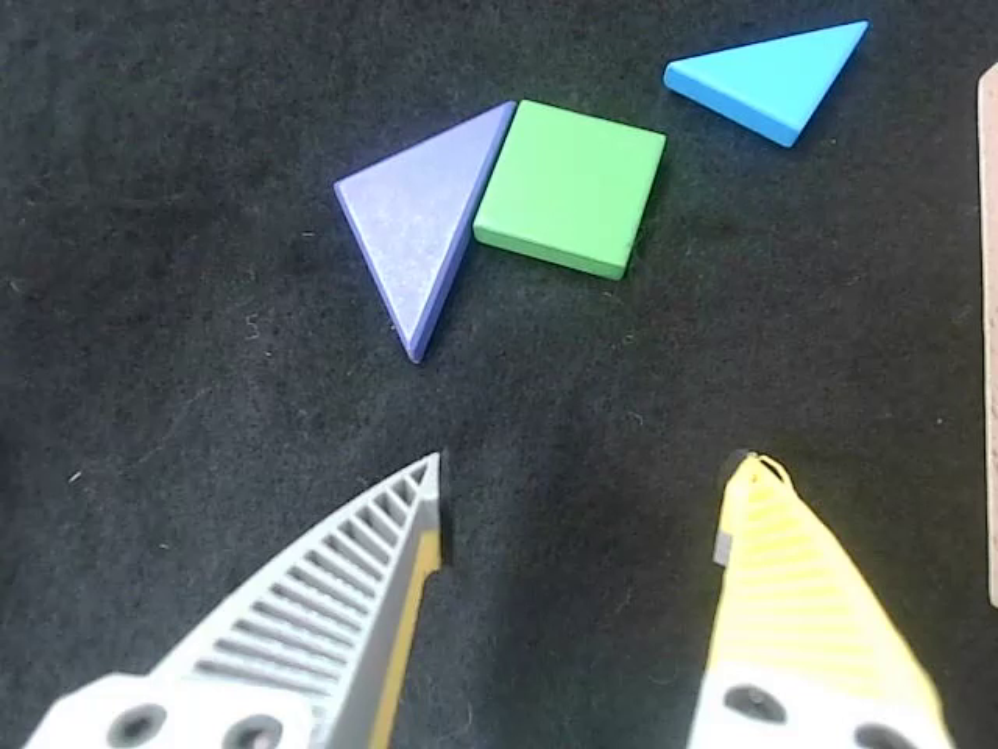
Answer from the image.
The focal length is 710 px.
What's the actual width across the green square at (568,186)?

It measures about 4 cm.

